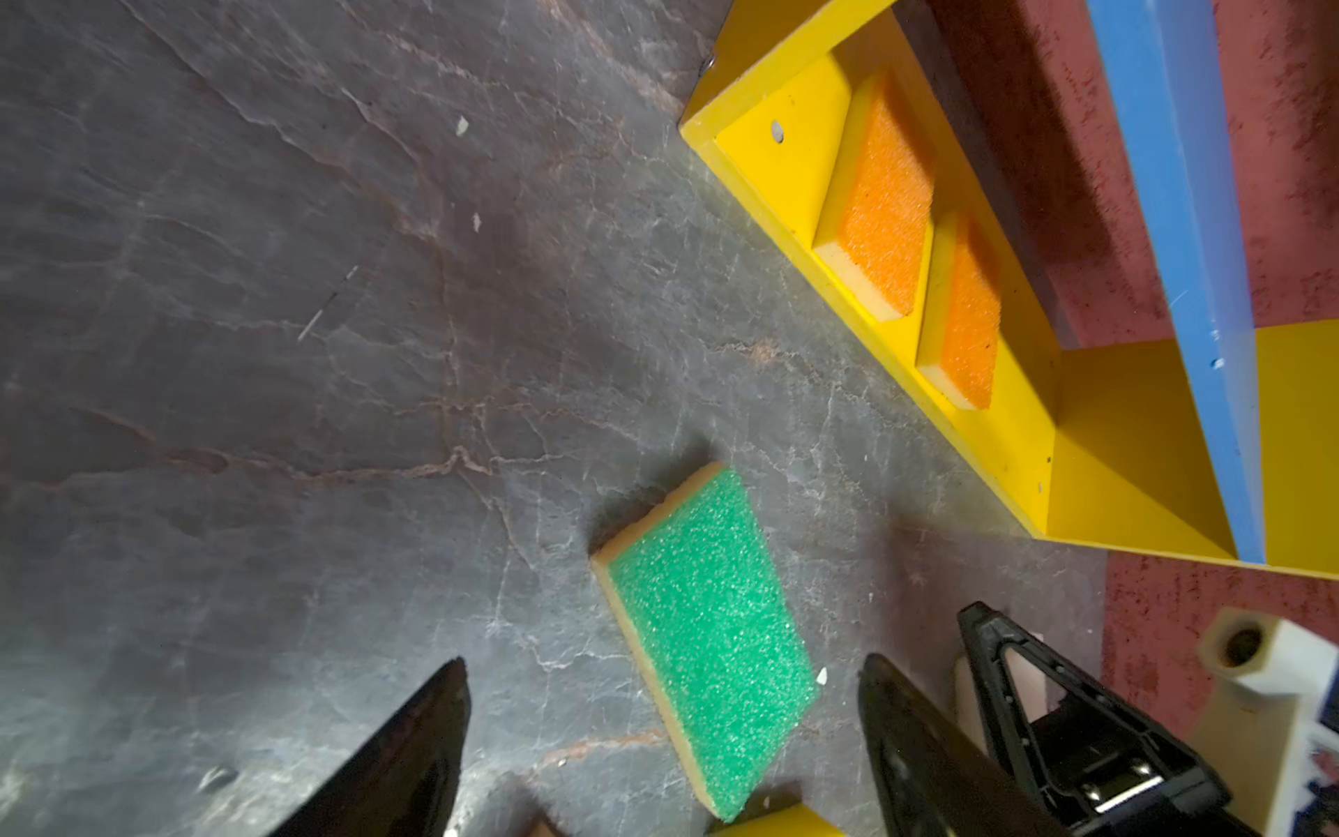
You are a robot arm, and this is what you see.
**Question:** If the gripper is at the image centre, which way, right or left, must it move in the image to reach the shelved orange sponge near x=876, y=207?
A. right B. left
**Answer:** A. right

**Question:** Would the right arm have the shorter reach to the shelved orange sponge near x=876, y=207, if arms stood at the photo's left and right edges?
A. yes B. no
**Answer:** A. yes

